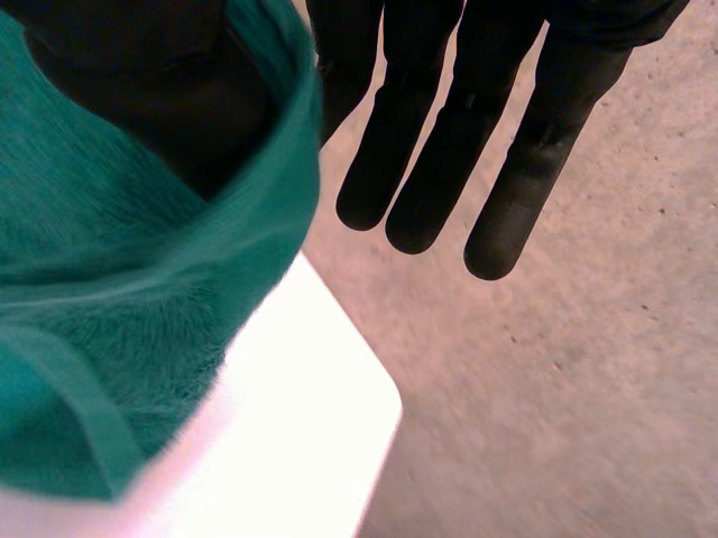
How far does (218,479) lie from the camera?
1.295ft

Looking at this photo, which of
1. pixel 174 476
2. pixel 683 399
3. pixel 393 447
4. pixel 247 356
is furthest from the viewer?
pixel 393 447

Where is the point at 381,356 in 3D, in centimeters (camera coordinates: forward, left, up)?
(75.3, -4.6, -15.6)

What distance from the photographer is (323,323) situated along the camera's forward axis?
67.9cm

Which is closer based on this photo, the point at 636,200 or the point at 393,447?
the point at 636,200

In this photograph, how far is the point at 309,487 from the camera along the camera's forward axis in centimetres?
47.4

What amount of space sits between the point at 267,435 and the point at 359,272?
0.324 meters

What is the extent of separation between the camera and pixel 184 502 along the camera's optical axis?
359 millimetres

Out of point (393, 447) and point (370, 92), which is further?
point (393, 447)

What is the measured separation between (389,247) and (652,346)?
0.398 m

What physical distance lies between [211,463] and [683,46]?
0.688 m

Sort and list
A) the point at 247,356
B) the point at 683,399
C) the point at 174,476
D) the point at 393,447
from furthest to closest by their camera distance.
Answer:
the point at 393,447 → the point at 683,399 → the point at 247,356 → the point at 174,476

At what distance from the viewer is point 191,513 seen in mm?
358

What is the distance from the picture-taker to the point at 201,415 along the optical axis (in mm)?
415

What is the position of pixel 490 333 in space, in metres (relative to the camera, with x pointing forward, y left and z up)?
(0.683, -0.210, -0.105)

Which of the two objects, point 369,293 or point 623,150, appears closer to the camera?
point 623,150

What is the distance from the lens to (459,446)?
0.751 m

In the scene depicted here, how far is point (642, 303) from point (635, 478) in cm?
28.3

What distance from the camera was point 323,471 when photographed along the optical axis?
50.3 cm

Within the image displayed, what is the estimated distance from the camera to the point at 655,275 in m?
0.589

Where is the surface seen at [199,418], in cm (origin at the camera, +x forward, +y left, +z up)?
(41.3, 14.6, -14.4)

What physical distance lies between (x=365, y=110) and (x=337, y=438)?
0.460 metres

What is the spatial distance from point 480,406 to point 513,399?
0.175 feet
